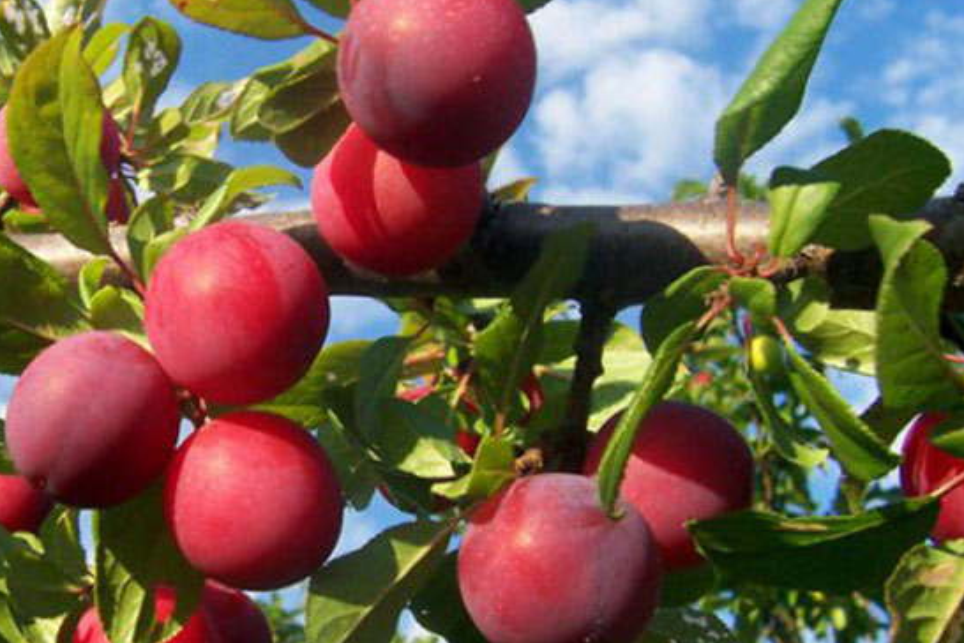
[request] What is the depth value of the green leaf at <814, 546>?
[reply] Around 38.7 centimetres
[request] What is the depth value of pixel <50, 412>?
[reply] Around 38.4 centimetres
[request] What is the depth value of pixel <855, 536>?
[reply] Around 39.0 centimetres
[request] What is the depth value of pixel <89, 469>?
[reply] Around 38.2 centimetres
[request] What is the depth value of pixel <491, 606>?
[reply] Around 39.6 centimetres
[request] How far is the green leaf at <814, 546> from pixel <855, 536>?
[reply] Around 0.9 centimetres
